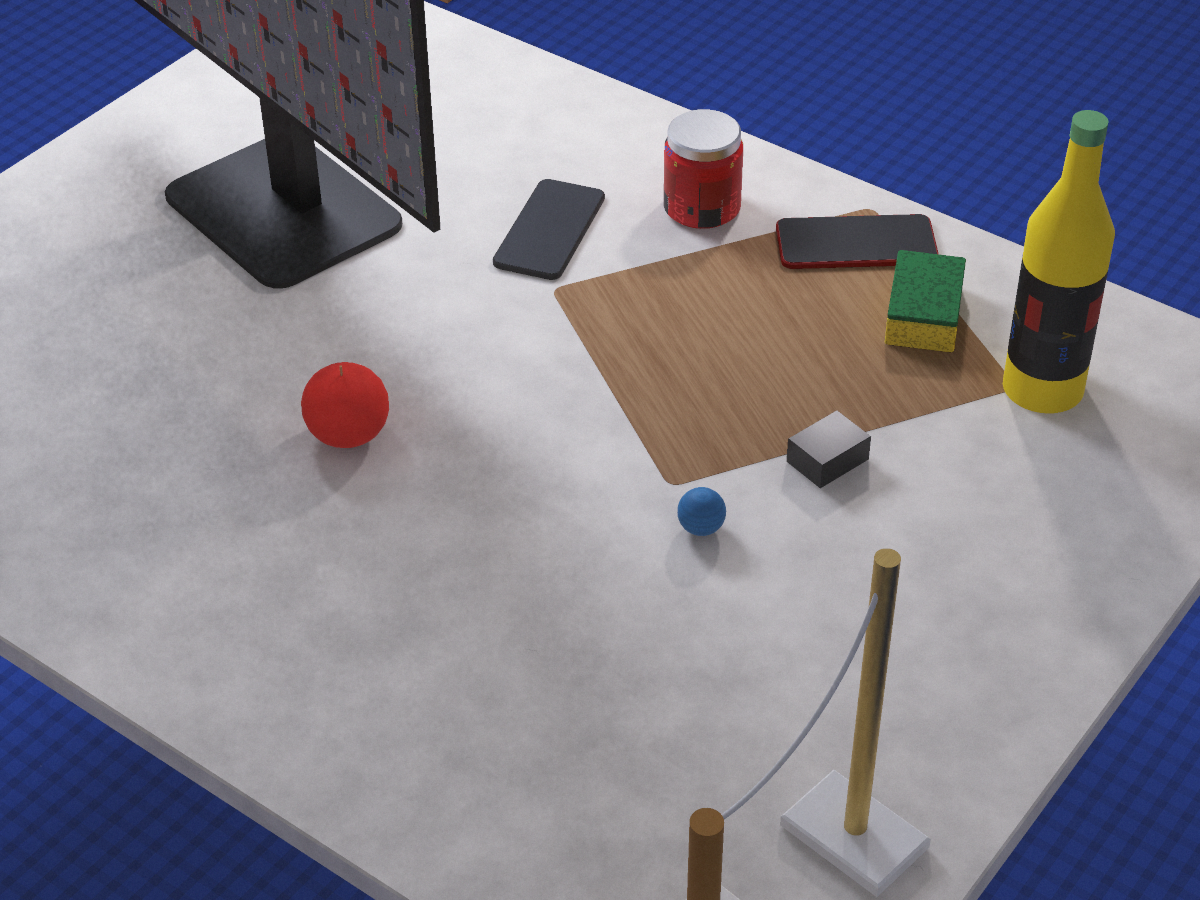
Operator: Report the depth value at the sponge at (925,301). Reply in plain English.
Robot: I'd estimate 6.8 ft.
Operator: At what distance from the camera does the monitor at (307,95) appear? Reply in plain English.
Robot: Approximately 6.8 ft.
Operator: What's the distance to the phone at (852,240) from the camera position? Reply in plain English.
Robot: 7.2 ft from the camera.
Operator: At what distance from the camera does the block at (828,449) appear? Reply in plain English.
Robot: About 6.4 ft.
